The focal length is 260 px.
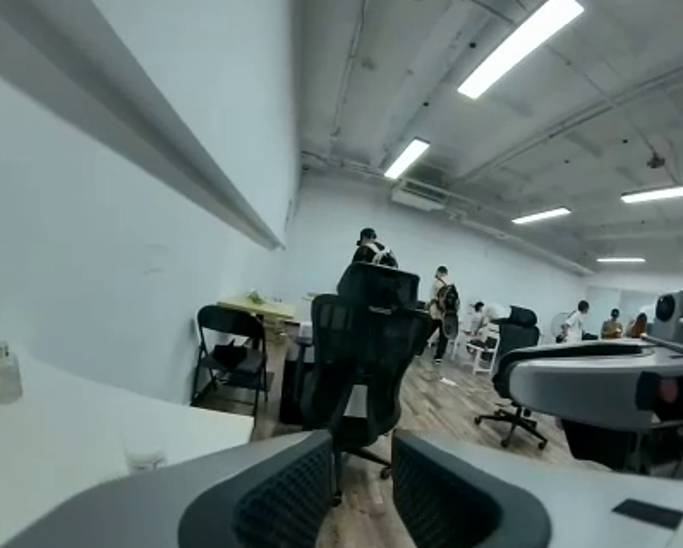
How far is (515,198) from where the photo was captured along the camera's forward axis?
4.659m

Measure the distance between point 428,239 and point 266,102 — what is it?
13.035 ft

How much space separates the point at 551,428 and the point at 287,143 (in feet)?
13.863

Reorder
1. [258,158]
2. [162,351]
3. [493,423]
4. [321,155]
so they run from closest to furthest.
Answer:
[162,351] → [258,158] → [493,423] → [321,155]

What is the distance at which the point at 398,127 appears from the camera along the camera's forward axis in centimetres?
338.7

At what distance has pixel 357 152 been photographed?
4.178 metres

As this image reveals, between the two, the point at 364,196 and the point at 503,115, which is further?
the point at 364,196

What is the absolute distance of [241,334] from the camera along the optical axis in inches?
61.33

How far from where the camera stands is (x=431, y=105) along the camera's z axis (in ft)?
9.299

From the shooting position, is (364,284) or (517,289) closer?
(364,284)

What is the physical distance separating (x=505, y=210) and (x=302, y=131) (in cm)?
416.5

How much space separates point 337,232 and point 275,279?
1.405 metres

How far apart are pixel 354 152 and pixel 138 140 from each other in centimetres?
388.1

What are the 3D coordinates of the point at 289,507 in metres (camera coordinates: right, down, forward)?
(-0.020, 0.083, 0.072)

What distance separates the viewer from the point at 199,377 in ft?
5.335

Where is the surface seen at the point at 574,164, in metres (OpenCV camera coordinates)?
(3.523, -1.808, 3.045)

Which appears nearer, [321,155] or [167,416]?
[167,416]

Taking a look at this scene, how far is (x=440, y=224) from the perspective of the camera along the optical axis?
4939mm

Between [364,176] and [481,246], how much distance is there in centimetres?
275.3

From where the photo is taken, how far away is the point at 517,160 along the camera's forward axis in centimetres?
351.3

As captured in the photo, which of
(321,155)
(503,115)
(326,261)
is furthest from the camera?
(326,261)

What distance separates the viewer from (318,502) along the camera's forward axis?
87mm

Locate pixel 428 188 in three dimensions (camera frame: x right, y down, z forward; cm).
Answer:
(154.8, -158.2, 450.3)
